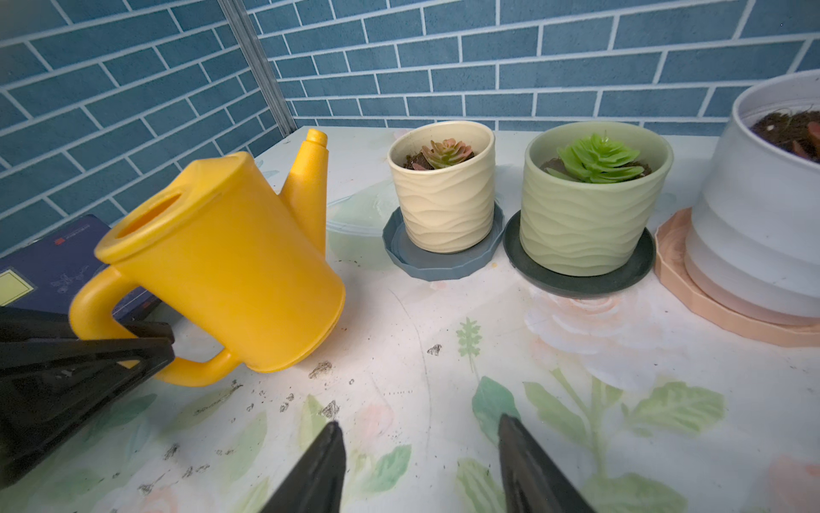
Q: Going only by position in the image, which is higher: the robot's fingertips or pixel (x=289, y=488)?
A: the robot's fingertips
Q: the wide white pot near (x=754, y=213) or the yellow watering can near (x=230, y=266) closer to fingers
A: yellow watering can
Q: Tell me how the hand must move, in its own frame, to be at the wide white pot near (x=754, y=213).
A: right by 20.2 cm / up by 3.8 cm / forward by 10.6 cm
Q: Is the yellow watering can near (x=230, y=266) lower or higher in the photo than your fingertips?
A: higher
